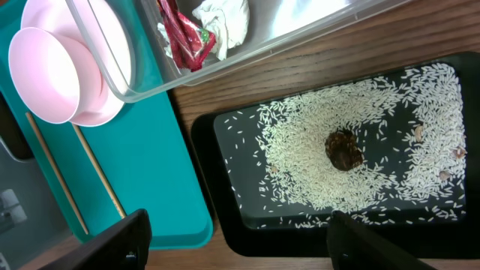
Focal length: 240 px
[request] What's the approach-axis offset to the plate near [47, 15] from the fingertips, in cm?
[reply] 29.0 cm
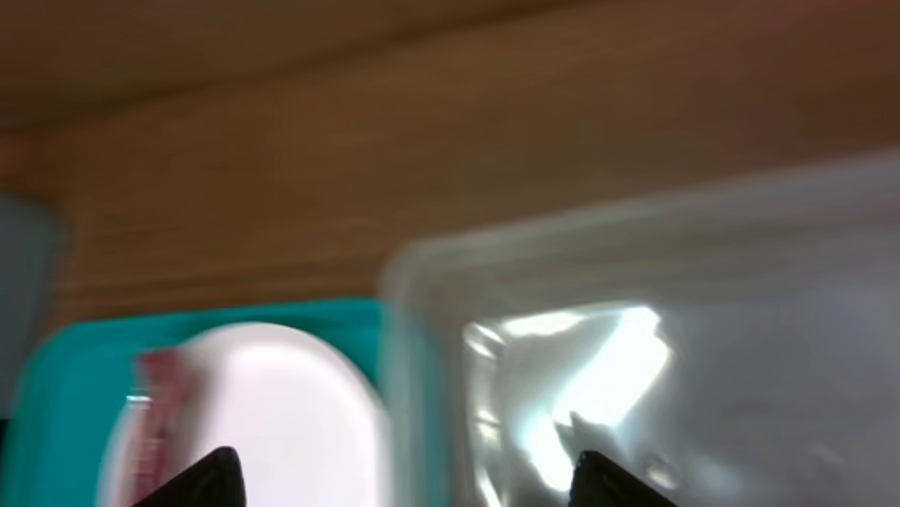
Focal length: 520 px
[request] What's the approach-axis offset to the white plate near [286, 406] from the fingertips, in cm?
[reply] 18.6 cm
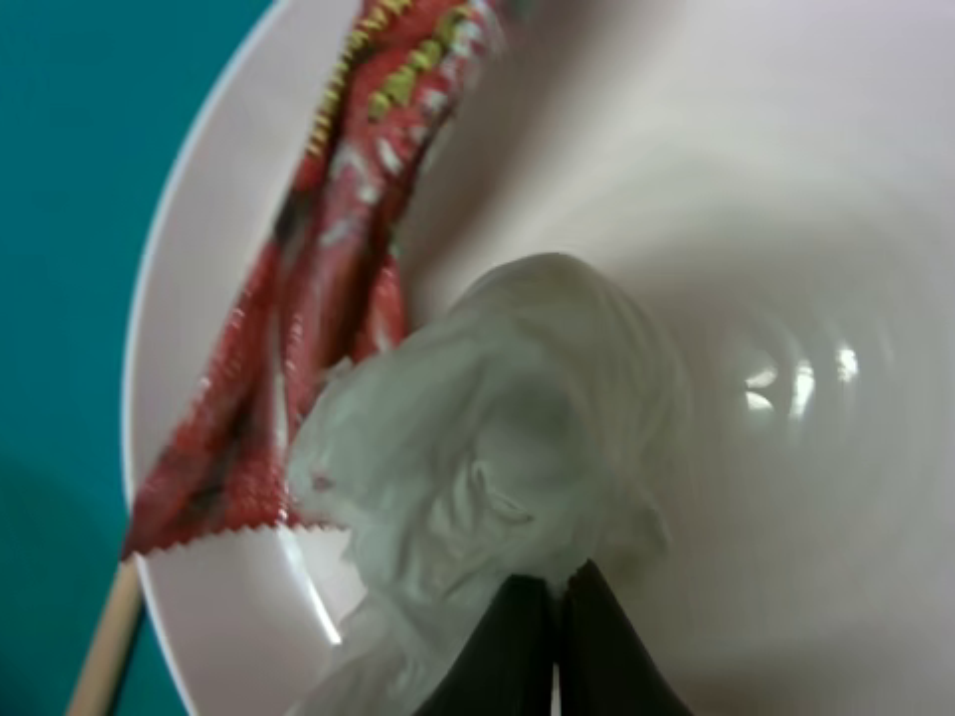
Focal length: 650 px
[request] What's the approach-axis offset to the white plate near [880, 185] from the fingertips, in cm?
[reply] 3.6 cm
